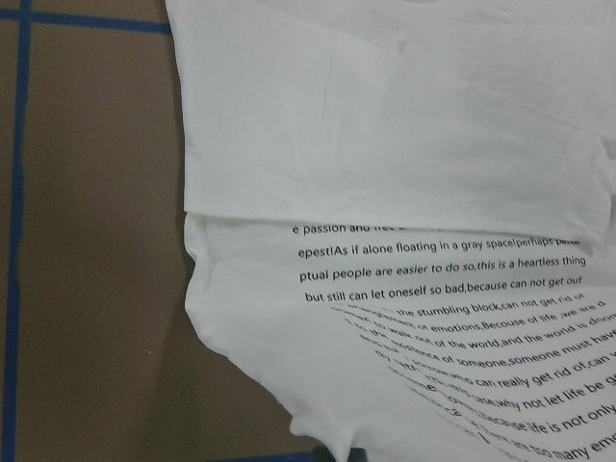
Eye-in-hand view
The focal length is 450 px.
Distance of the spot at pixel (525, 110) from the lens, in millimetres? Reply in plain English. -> The spot at pixel (525, 110) lies at roughly 437 millimetres from the camera.
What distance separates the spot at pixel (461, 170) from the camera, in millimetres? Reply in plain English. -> In camera coordinates, the spot at pixel (461, 170) has a depth of 420 millimetres.
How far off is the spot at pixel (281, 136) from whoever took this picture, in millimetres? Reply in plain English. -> The spot at pixel (281, 136) sits 398 millimetres from the camera.
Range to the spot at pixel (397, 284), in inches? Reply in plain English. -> The spot at pixel (397, 284) lies at roughly 15.3 inches from the camera.
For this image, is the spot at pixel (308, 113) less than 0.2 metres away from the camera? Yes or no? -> no
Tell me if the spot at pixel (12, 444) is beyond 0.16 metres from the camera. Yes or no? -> yes
